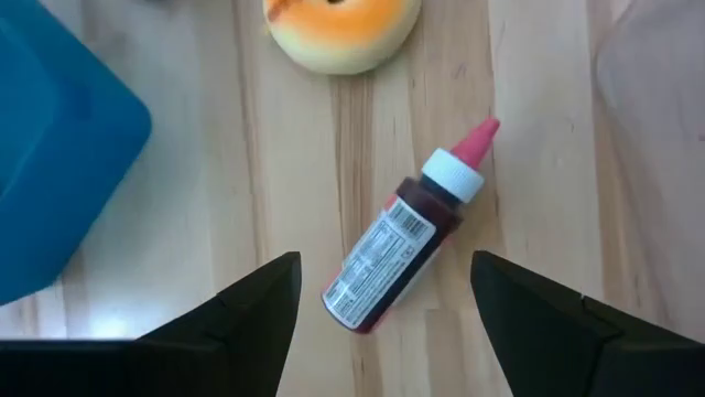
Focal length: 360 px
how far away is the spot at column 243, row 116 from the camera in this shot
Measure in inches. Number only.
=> 8.2
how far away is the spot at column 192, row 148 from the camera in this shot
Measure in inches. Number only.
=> 8.6
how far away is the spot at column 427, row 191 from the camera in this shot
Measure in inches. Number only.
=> 6.0
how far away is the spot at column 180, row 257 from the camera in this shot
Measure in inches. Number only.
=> 8.8
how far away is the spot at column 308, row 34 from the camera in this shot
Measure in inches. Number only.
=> 6.4
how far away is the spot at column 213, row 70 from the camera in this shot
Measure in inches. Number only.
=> 8.3
